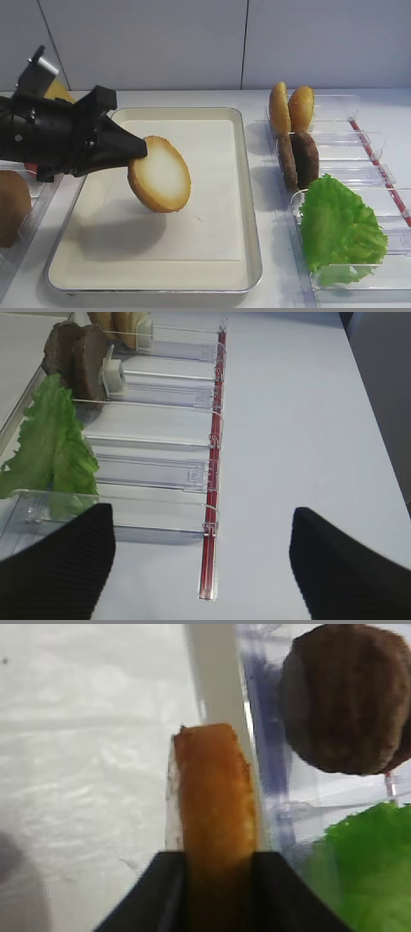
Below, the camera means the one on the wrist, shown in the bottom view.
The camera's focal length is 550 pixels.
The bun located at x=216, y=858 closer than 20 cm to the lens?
yes
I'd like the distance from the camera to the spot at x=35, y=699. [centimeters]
22.3 cm
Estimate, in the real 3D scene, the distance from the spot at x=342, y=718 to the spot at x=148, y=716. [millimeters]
113 mm
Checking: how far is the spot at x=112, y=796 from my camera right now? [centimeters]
24.6 cm
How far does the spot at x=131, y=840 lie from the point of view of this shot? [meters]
0.251 m
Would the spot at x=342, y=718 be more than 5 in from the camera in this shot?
yes
